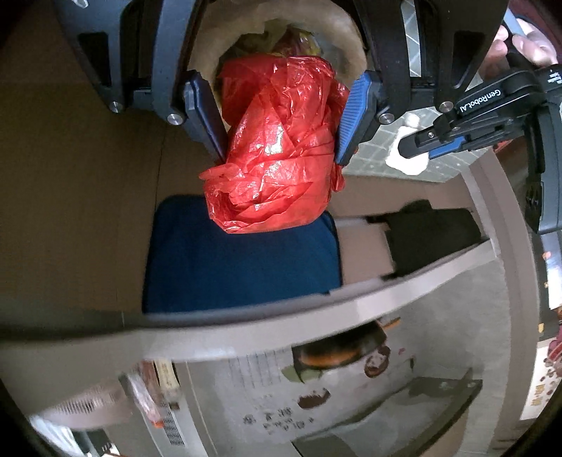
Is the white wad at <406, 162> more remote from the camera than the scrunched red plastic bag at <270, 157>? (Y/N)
Y
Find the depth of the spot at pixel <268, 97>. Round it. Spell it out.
ten centimetres
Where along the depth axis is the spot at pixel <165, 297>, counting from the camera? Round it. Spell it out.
thirty centimetres
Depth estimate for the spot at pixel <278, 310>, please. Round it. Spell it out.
thirty-six centimetres
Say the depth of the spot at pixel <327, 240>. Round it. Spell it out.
forty-three centimetres
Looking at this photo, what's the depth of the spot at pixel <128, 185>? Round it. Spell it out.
thirty-two centimetres
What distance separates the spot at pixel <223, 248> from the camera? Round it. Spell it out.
thirty-seven centimetres
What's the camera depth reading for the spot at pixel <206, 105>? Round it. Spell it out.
eight centimetres
